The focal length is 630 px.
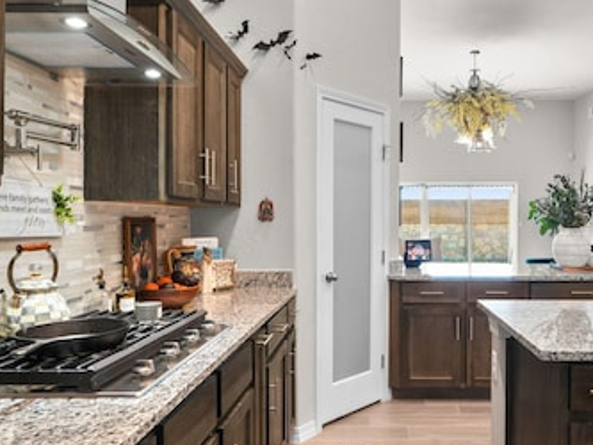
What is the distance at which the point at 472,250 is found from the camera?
34.1ft

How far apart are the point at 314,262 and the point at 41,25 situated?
2.31 m

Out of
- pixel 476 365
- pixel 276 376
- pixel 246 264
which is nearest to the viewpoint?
pixel 276 376

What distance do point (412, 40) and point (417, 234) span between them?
412 cm

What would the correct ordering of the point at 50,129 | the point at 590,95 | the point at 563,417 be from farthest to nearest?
the point at 590,95 > the point at 50,129 > the point at 563,417

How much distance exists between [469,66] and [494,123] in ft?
7.23

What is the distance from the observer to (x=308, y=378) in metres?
3.79

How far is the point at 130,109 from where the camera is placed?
2610 mm

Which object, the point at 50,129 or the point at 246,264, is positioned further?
the point at 246,264

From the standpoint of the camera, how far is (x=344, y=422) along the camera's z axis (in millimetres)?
4056

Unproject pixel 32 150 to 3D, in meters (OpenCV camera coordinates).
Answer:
(-0.85, -0.23, 2.17)

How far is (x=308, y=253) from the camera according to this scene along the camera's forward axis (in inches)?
150

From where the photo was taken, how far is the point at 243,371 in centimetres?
220

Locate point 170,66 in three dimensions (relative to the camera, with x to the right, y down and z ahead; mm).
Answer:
(-423, -533, 2220)

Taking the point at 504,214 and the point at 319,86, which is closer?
the point at 319,86

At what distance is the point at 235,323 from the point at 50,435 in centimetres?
121

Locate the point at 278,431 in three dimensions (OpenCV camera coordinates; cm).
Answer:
(-7, 97, 295)

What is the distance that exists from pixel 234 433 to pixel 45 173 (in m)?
1.10

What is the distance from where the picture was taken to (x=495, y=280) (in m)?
4.52

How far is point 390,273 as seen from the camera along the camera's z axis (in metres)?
4.58

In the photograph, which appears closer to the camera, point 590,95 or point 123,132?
point 123,132

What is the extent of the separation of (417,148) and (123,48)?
340 inches

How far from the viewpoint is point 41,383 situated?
149 cm
